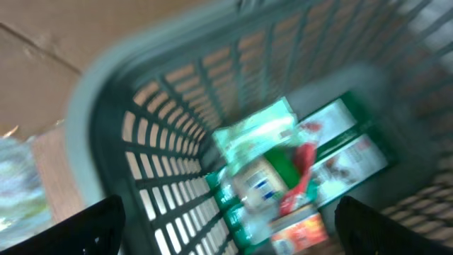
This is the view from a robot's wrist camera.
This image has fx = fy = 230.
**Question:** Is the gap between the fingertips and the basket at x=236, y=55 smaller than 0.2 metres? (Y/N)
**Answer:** Y.

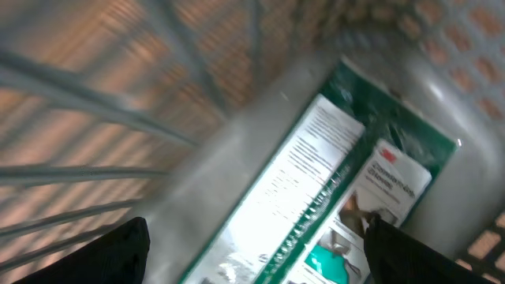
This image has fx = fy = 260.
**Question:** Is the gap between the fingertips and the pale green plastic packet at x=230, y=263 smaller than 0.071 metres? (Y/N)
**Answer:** N.

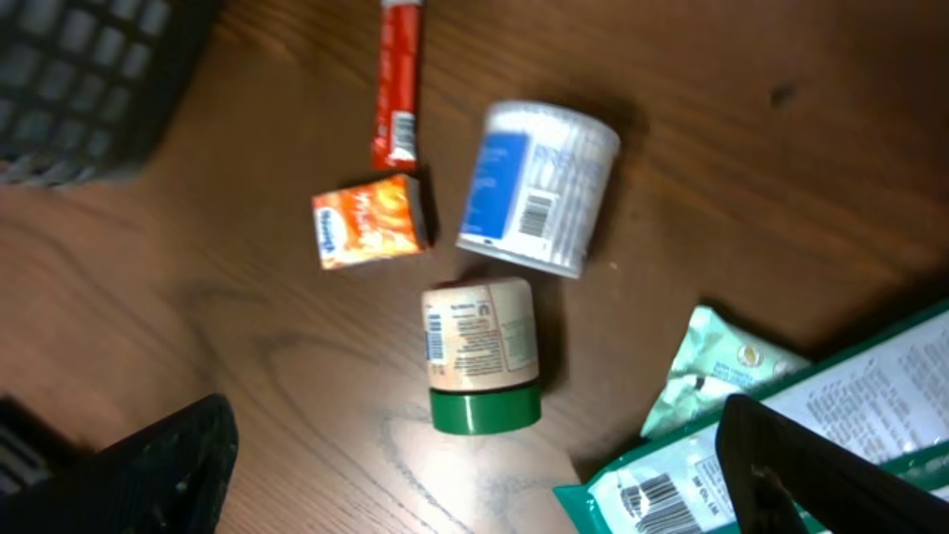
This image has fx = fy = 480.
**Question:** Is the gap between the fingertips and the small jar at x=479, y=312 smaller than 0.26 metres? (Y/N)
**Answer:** Y.

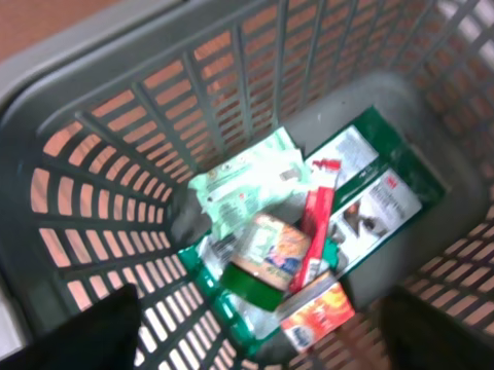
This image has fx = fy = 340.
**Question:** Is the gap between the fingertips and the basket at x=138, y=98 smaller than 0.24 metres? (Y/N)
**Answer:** Y.

